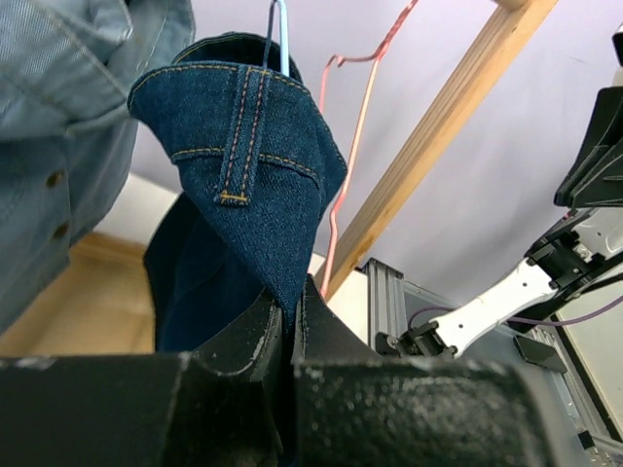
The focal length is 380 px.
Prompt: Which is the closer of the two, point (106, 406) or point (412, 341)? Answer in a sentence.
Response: Depth-wise, of point (106, 406) and point (412, 341), the nearer is point (106, 406).

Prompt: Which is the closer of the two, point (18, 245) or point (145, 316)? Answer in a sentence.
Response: Depth-wise, of point (18, 245) and point (145, 316), the nearer is point (18, 245).

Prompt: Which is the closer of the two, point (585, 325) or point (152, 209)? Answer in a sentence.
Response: Depth-wise, of point (585, 325) and point (152, 209), the nearer is point (152, 209).

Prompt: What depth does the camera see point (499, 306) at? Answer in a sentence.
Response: The estimated depth of point (499, 306) from the camera is 591 mm.

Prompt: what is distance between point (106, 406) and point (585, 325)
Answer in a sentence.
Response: The segment joining point (106, 406) and point (585, 325) has a length of 3123 mm.

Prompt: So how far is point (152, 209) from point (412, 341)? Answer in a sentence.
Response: A string stretched from point (152, 209) to point (412, 341) would measure 541 mm.

